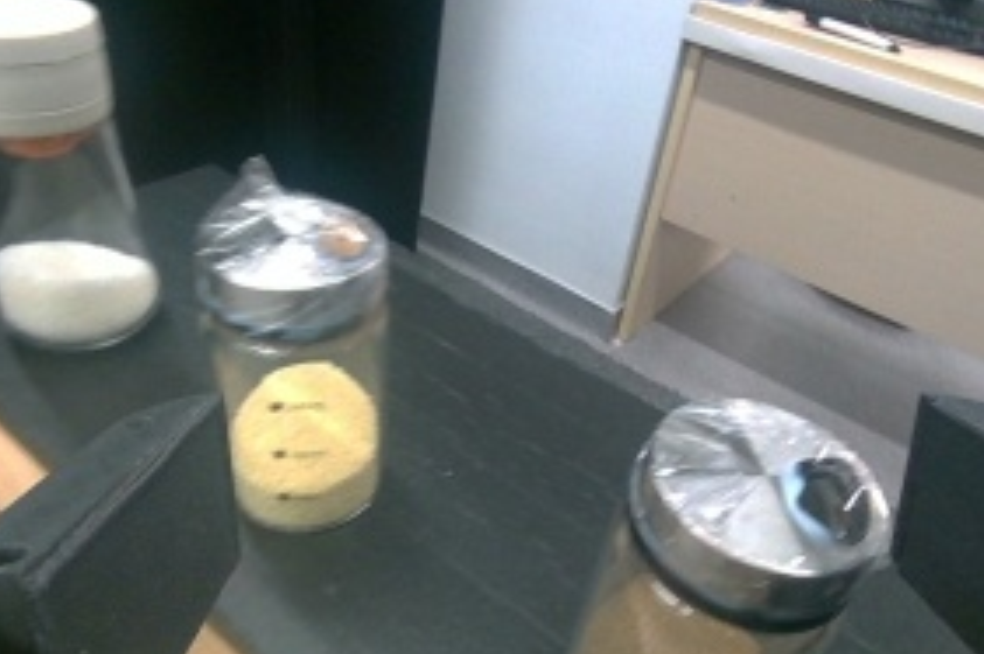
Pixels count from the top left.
Query: Please say whether the plastic-wrapped lid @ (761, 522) is too wide for gripper fingers that open to 40 mm.
Result: yes
Query: Which way does the plastic-wrapped lid have to go in the picture to reach the white-lidded jar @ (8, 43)? Up or down?
Result: up
Query: To get the white-lidded jar over to the plastic-wrapped lid, would it have to go right or left in the image?
Result: right
